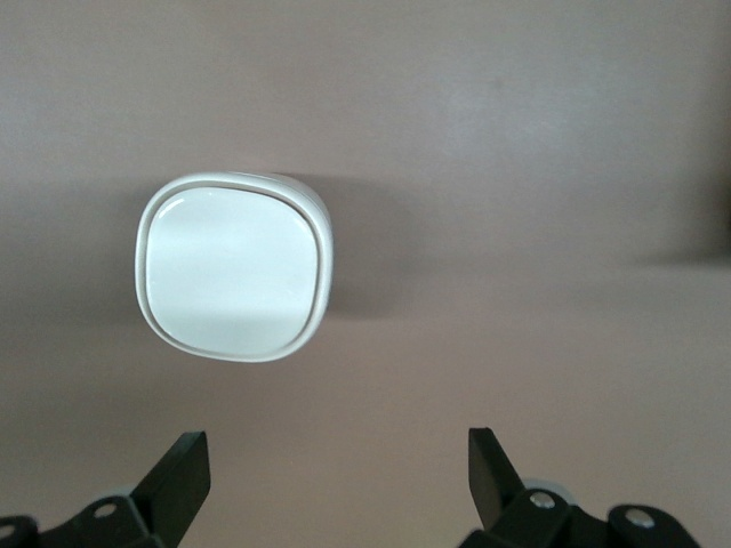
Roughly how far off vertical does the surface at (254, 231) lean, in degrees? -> ~88 deg
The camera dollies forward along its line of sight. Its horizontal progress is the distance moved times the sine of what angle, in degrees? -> ~15 deg
